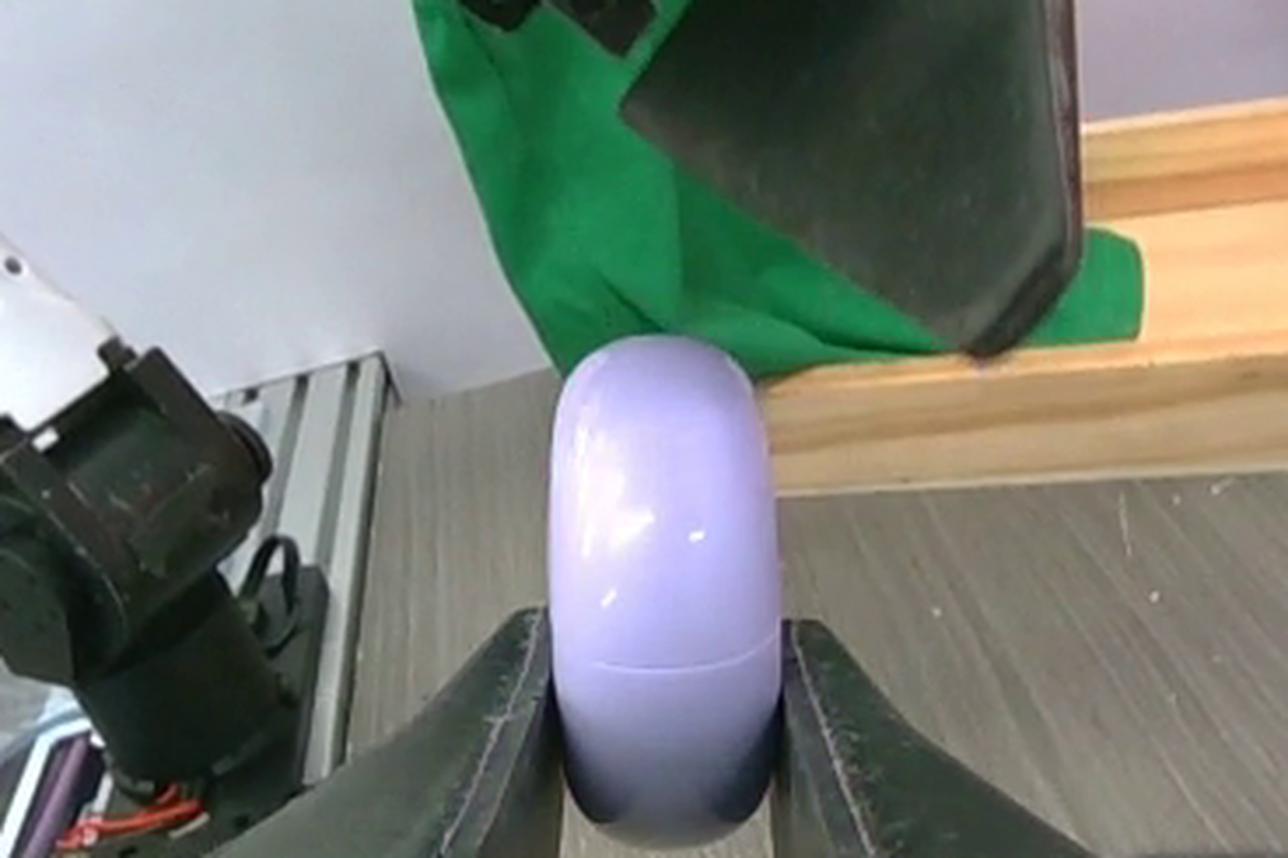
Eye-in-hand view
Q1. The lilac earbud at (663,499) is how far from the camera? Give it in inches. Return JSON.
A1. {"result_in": 4.5}

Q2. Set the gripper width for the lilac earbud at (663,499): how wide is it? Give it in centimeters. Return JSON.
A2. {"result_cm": 1.9}

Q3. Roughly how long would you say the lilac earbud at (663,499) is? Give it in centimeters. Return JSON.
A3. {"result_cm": 4.5}

